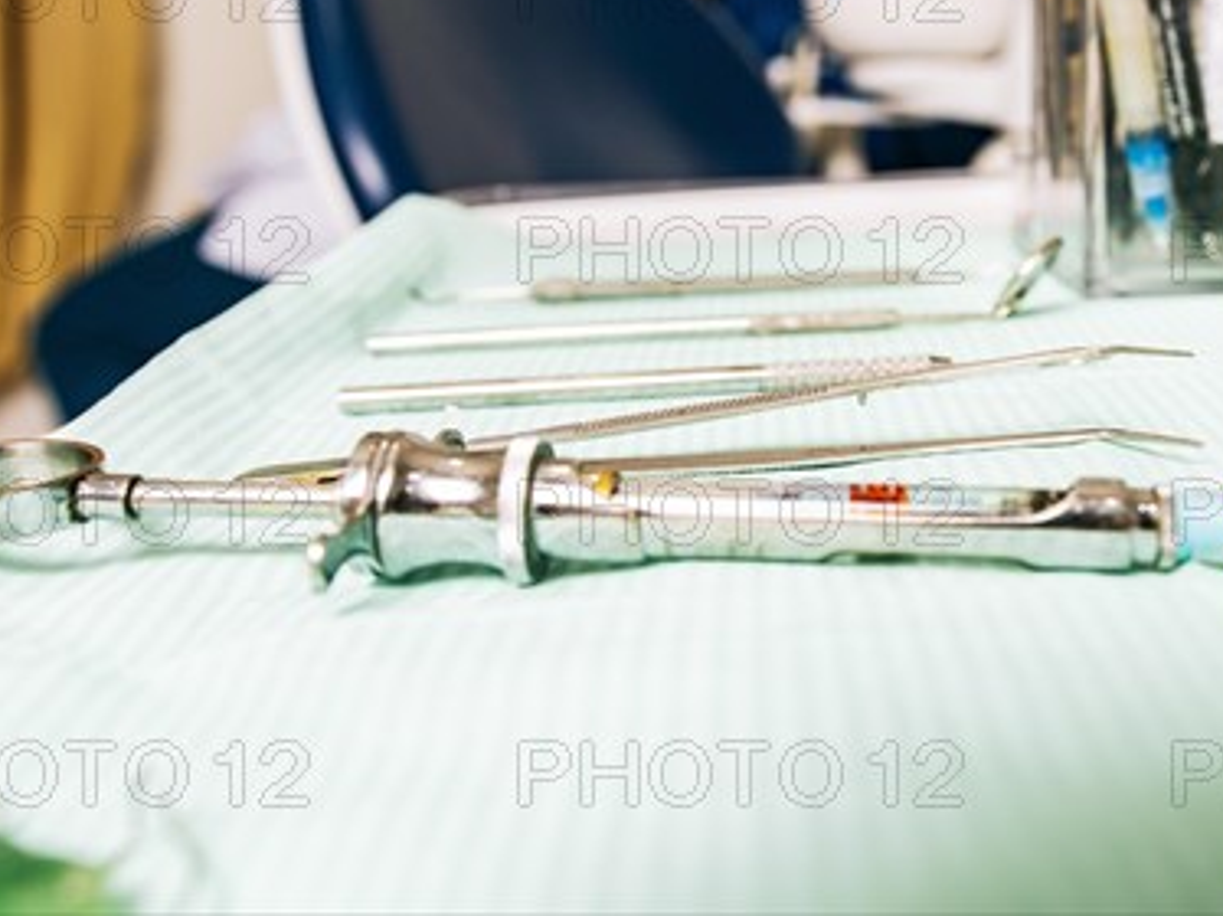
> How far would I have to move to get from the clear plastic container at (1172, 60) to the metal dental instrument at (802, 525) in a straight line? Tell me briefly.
18.4 cm or so.
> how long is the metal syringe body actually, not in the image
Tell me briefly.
Best guess, 10.7 cm.
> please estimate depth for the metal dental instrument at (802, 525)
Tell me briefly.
The depth is 25.5 cm.
